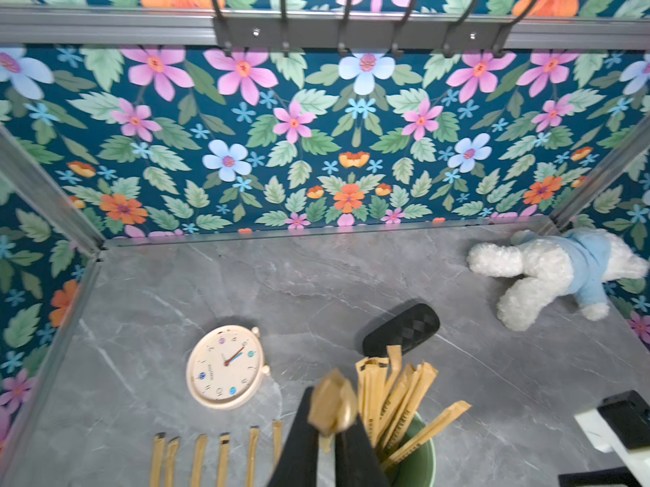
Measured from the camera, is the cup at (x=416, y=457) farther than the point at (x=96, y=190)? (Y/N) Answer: N
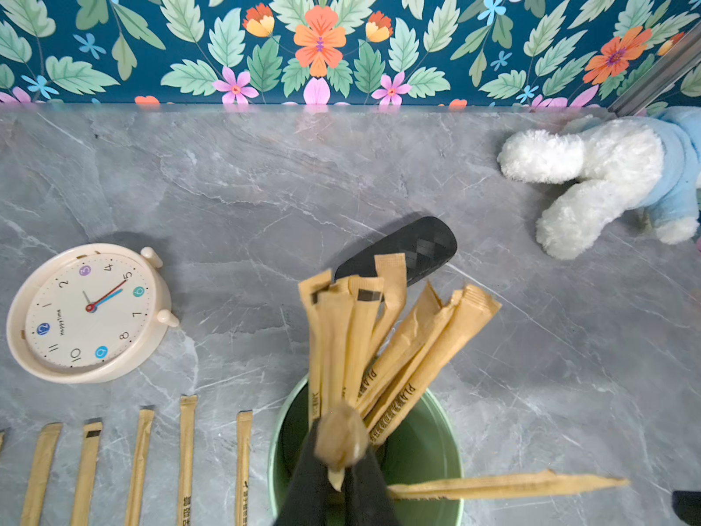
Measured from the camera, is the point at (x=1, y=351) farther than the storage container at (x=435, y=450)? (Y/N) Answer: Y
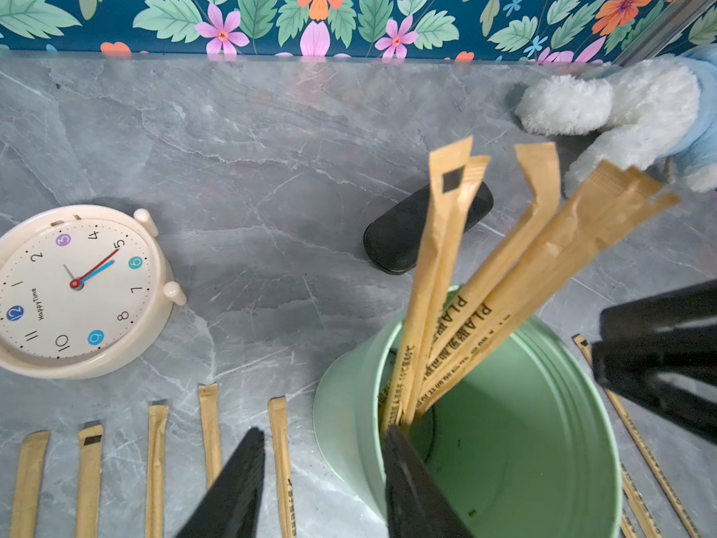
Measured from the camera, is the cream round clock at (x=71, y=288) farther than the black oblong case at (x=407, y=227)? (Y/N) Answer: N
